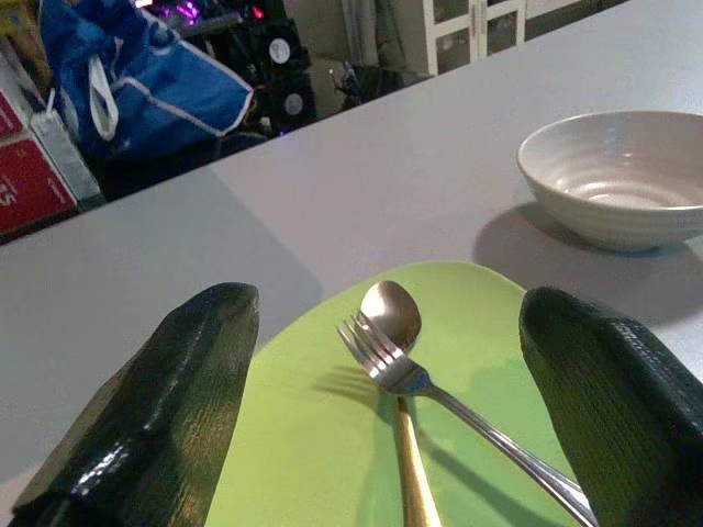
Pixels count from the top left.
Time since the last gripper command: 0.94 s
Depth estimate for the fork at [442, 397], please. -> 21.9 cm
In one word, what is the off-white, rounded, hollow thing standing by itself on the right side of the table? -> Bowl
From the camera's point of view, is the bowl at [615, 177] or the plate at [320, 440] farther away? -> the bowl
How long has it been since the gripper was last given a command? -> 0.94 seconds
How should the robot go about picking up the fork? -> Grip it by the handle and lift gently so the utensil beneath it isn't dragged along.
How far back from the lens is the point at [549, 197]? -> 29.3 cm
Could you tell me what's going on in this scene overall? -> A gripper with two dark fingers is poised over a tabletop that has some tableware and cutlery on it. Beyond the table there is a blue bag, a red and white box, some dark equipment with glowing lights and a white cabinet.
